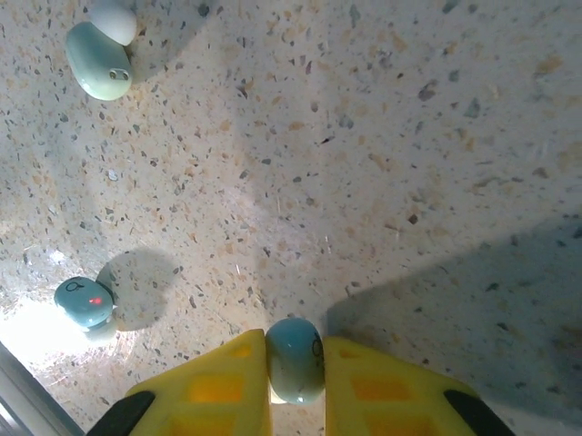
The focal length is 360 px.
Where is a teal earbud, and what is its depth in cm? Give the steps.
Pixel: (84, 302)
Edge pixels: (66, 280), (106, 320)
Size in pixels = √((106 − 66)² + (320 − 280)²) = 57 px
Physical size ≈ 2.1 cm
Distance from the camera = focal length × physical size ÷ size in pixels = 360 × 2.1 ÷ 57 = 13.3 cm
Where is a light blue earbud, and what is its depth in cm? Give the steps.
Pixel: (296, 356)
Edge pixels: (293, 317), (297, 403)
Size in pixels = √((297 − 293)² + (403 − 317)²) = 86 px
Physical size ≈ 2.1 cm
Distance from the camera = focal length × physical size ÷ size in pixels = 360 × 2.1 ÷ 86 = 8.8 cm
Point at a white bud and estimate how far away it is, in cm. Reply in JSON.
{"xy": [115, 20], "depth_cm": 9.7}
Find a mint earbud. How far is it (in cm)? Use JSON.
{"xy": [97, 71], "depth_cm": 9.9}
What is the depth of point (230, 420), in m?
0.056
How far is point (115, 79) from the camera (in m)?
0.101
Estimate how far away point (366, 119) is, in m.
0.081
